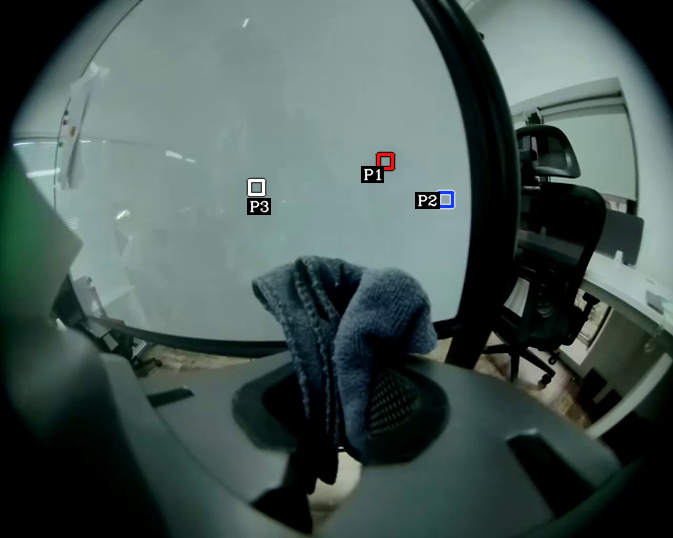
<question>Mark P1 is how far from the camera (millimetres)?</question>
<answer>Its depth is about 353 mm.</answer>
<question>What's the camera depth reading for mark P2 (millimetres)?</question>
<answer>It's about 376 mm away.</answer>
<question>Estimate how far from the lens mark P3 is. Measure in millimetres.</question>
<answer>The camera is 357 mm from mark P3.</answer>
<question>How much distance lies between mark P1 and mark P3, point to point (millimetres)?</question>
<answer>About 340 mm apart.</answer>
